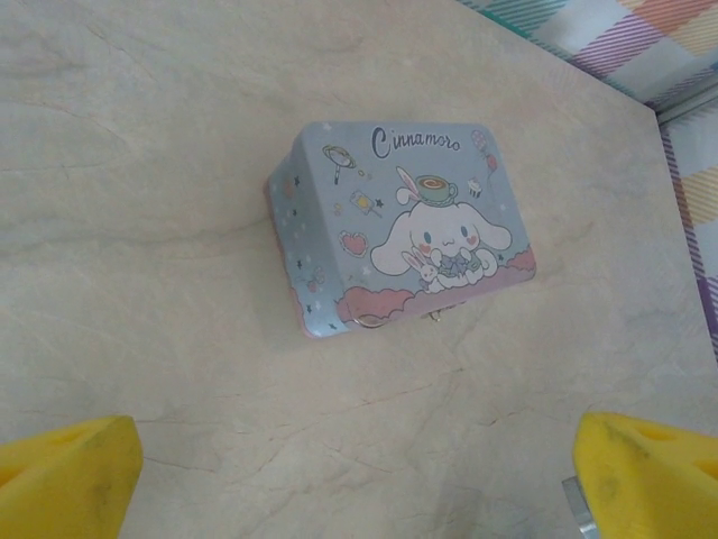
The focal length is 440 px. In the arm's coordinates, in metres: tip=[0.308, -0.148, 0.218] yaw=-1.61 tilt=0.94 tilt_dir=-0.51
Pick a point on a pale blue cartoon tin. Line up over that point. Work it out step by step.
Pale blue cartoon tin: pixel (397, 219)
Going straight down, the gripper lands at: (174, 434)
Gap right in the picture ≈ 0.103 m
Gap up in the picture ≈ 0.127 m
Picture right, in the arm's axes = (cos(yaw), sin(yaw)) = (cos(-1.61), sin(-1.61)) = (-0.039, -0.999)
Picture up, in the arm's axes = (-sin(yaw), cos(yaw)) = (0.999, -0.039)
Move = gap right × picture right + gap up × picture up = 0.103 × (-0.039, -0.999) + 0.127 × (0.999, -0.039) = (0.123, -0.108) m
Target = tip + move = (0.308, -0.148) + (0.123, -0.108) = (0.431, -0.256) m
Distance to move = √(0.123² + (-0.108)²) = 0.164 m
Already lined up (within 0.02 m)? 0.164 ≥ 0.02, so no
